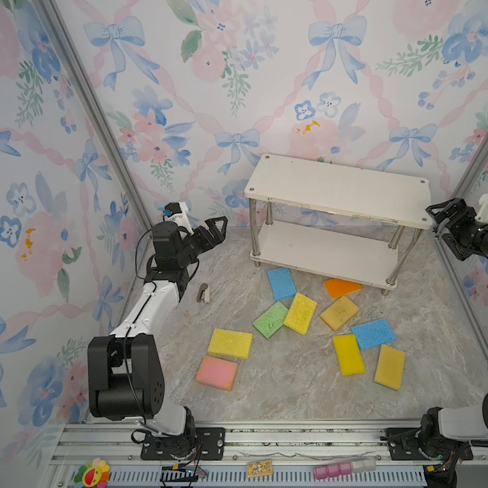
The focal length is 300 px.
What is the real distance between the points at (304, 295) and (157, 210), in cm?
66.6
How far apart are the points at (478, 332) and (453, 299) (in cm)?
12.3
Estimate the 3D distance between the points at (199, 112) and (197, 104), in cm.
2.2
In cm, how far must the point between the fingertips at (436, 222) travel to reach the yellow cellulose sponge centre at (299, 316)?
47.2
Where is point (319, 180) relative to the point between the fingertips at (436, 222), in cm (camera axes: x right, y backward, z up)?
-26.6, -14.0, 13.8
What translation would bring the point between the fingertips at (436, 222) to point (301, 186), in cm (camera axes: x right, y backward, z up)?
-31.9, -11.9, 11.7
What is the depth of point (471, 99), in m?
0.880
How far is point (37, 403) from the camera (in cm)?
68.4
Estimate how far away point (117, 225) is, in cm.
104.3
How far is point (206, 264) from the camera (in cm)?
111.6
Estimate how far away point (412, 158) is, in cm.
103.3
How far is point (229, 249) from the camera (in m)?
1.166
